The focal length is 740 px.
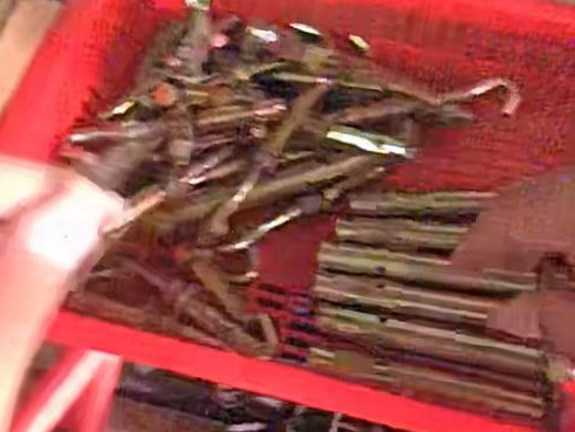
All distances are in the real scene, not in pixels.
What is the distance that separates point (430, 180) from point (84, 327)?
0.17 meters

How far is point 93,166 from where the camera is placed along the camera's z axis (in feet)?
1.01

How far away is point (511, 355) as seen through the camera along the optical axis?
0.29 meters

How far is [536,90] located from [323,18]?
109 millimetres

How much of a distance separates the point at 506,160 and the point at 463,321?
0.08 metres

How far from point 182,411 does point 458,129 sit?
777mm

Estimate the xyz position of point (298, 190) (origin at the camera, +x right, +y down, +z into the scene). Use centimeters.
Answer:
(0.6, -1.2, 34.6)

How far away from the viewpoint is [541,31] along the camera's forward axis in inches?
13.59

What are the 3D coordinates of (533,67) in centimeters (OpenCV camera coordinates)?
(11.5, -6.9, 34.2)

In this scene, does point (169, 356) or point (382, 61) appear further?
point (382, 61)

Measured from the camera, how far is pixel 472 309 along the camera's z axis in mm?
310

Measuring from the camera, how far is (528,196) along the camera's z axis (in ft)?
1.05

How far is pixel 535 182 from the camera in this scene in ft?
1.06

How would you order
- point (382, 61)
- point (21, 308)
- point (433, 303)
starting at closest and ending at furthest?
point (21, 308), point (433, 303), point (382, 61)

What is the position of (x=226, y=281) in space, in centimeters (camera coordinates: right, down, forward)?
(-2.7, 3.0, 33.8)

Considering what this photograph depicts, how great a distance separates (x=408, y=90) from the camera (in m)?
0.35

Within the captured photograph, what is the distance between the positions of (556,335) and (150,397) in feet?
2.66

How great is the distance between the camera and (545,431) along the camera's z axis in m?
0.26

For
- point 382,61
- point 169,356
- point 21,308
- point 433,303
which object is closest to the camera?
point 21,308

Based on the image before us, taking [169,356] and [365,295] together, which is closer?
[169,356]

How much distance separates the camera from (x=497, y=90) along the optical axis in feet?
1.13

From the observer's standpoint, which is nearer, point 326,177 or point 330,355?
point 330,355

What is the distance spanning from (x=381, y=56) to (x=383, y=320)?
130mm
